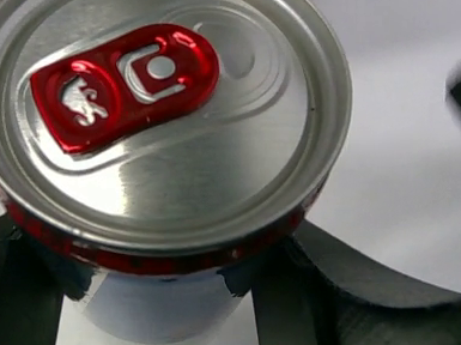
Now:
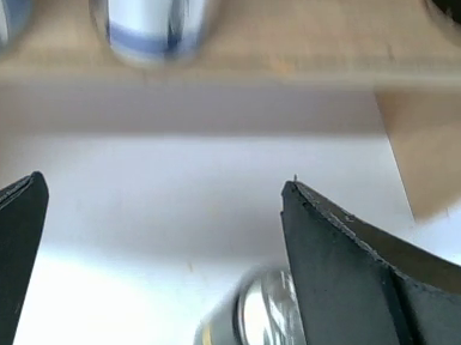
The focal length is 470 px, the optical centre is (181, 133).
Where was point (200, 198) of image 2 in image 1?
hidden
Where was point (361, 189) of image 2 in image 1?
hidden
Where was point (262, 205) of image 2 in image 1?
hidden
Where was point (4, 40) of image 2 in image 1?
out of view
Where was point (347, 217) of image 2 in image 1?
on the gripper
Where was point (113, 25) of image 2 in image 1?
out of view
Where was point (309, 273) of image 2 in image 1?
on the gripper
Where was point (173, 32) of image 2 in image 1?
out of view
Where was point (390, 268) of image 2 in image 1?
on the gripper
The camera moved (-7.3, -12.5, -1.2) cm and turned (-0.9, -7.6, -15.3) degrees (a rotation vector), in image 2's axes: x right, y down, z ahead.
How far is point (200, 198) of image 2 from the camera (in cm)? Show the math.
Match in image 1: hidden, so can't triangulate
Depth by eye ~ 39.3 cm
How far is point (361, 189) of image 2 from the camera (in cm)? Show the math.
Match in image 1: hidden, so can't triangulate
Depth by eye ~ 41.6 cm
